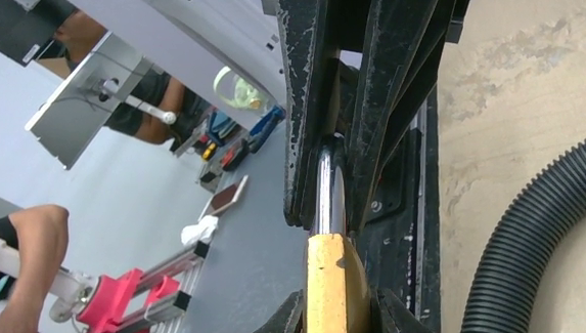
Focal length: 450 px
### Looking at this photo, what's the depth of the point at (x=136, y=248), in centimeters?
282 cm.

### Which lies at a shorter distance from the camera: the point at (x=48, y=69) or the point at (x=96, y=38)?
The point at (x=96, y=38), by the look of it.

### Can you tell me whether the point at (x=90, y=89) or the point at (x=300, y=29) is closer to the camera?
The point at (x=300, y=29), I think.

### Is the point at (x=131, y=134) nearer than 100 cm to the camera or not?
no

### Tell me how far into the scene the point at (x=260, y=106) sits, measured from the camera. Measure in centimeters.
105 cm.

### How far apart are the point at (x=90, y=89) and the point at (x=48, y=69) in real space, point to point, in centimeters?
Around 187 cm, point to point.

